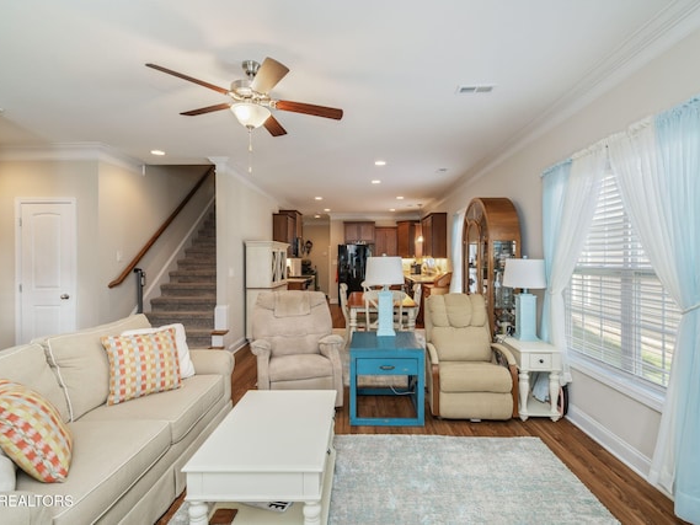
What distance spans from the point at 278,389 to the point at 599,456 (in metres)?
2.50

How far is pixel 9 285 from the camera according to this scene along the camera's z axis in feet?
14.4

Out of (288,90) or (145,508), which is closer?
(145,508)

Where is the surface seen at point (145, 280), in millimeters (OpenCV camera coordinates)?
(-3117, 282, 5479)

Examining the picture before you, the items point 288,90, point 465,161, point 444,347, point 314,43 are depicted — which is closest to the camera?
point 314,43

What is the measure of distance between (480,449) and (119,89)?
3.85 metres

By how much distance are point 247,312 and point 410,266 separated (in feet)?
15.0

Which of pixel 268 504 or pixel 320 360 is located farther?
pixel 320 360

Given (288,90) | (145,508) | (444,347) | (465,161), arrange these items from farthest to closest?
(465,161) → (444,347) → (288,90) → (145,508)

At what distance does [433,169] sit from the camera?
17.4 ft

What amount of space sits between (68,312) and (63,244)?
2.78 feet

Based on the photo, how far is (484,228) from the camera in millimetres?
4119

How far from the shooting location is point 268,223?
7353 mm

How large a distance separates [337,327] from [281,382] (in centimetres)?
416

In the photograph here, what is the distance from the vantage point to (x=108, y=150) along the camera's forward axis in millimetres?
4465

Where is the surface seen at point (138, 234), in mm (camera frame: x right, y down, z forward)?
(-3135, -420, 5319)

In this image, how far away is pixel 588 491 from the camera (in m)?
2.08

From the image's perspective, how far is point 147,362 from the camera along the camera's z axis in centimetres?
239

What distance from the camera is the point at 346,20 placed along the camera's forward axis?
194cm

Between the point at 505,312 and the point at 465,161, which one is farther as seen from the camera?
the point at 465,161

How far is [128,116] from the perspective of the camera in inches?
132

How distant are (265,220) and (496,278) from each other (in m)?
4.67

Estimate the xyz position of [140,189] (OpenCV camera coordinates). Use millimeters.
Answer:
(-3087, -1074, 5298)
